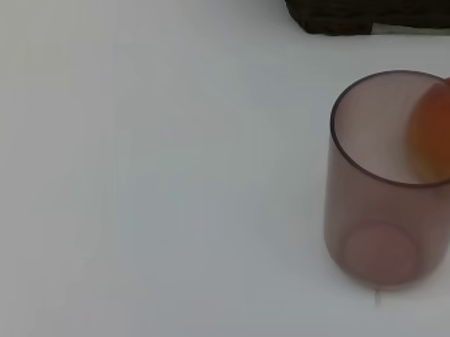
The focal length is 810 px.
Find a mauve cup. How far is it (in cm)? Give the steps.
Pixel: (410, 136)
Endpoints: (399, 286), (413, 73)
Size in pixels = √((413 − 399)² + (286 − 73)²) = 213 px
Physical size ≈ 10.7 cm
Depth = focal length × physical size ÷ size in pixels = 810 × 10.7 ÷ 213 = 40.7 cm
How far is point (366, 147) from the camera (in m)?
0.407
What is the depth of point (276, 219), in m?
0.455
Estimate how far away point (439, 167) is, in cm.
40.0
